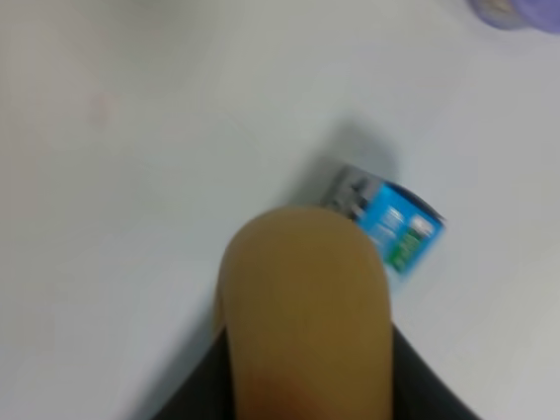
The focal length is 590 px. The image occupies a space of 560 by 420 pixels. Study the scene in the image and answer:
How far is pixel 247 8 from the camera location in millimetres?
294

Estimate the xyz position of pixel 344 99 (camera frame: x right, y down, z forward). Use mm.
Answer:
(34, -58, 314)

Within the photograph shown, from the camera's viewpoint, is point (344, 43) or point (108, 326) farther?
point (344, 43)

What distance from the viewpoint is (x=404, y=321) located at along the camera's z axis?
13.66 inches

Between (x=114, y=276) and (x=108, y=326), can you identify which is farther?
(x=114, y=276)

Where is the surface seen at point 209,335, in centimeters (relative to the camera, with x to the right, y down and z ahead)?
(-3.8, 6.7, 32.1)

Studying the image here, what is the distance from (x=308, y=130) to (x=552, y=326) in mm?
201

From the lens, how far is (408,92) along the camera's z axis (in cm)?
32.2

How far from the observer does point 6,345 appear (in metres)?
0.296

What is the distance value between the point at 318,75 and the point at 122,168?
0.110 meters

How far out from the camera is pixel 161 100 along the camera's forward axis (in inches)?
11.53

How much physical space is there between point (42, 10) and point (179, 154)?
89mm

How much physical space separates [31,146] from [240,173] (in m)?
0.100

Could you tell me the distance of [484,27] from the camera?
0.326m

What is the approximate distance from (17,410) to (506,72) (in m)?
0.316

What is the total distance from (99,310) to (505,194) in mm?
234

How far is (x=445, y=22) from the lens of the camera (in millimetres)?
319

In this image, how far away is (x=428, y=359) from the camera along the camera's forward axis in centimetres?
35.6

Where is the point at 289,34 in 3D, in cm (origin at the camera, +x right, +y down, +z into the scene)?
(0.5, -8.9, 30.1)

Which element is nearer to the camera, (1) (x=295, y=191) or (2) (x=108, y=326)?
(2) (x=108, y=326)

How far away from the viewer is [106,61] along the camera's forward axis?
0.932 feet
